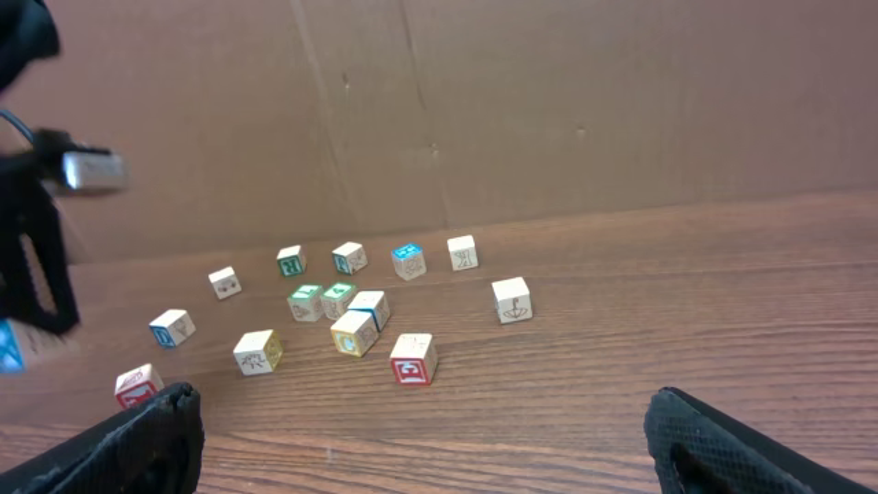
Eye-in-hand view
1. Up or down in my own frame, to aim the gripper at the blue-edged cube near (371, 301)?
down
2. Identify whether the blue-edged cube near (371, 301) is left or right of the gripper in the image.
left
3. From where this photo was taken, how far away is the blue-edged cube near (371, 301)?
about 450 mm
